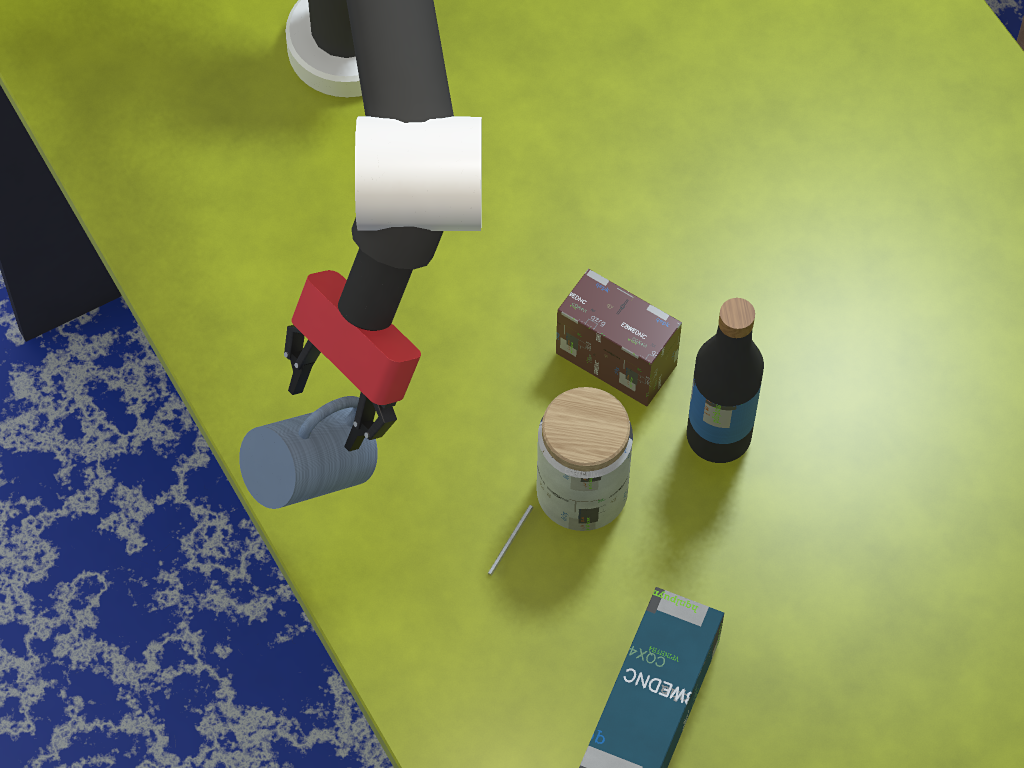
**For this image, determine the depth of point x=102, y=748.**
The camera is 3.50m from point x=102, y=748.

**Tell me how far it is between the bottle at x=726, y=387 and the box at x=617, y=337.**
approx 0.14m

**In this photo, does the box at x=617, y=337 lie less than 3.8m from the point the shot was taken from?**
yes

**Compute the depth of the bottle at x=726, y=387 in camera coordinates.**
Its depth is about 2.51m.

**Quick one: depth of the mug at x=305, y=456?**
2.44m.

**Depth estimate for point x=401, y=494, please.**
The depth is 2.62m.

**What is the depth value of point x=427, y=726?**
That's 2.52m.

